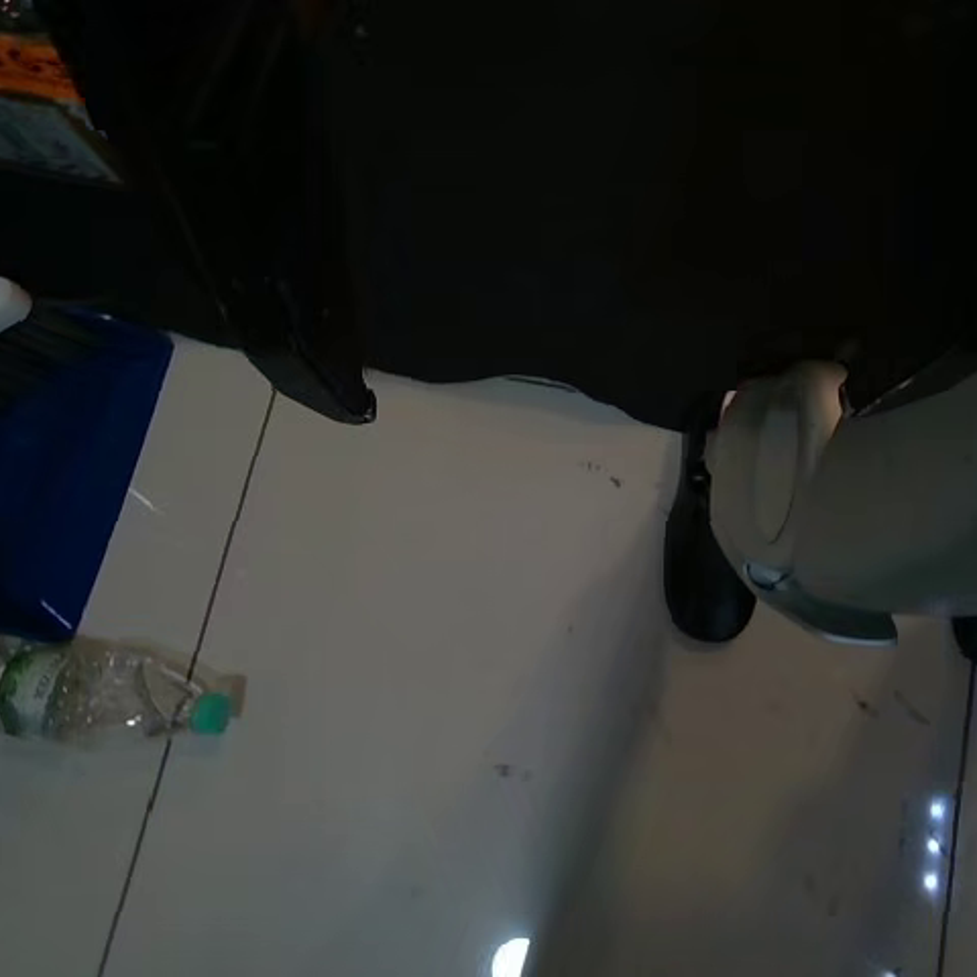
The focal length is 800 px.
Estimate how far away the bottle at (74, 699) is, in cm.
59.4
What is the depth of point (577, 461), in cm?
62.6
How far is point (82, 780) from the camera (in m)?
0.592
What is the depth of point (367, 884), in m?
0.570
